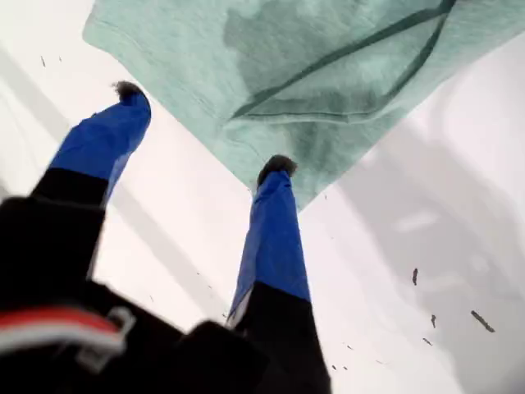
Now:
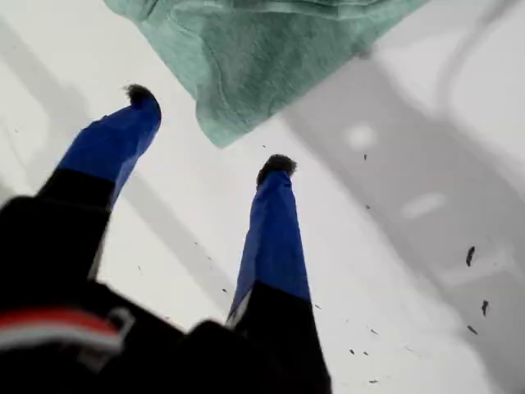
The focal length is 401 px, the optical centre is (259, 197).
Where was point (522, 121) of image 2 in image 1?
[430, 155]
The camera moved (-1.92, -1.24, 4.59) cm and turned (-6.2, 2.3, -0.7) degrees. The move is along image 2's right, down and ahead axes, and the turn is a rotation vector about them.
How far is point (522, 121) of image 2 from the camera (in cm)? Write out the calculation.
Match in image 1: (430, 155)
Lens distortion: small
With the camera's turn undone = (430, 155) rotated by (6.2, -2.3, 0.7) degrees = (415, 114)
Disparity in x = 415 - 522 = -107 px
Pixels from centre = 415 - 259 = 156 px
Depth = (focal length * move right - pixels from centre * move ahead) / disparity = (401 * (-1.92) - 156 * 4.59) / (-107) = (-769.92 - 716.04) / (-107) = -1485.96 / (-107) = 13.9 cm
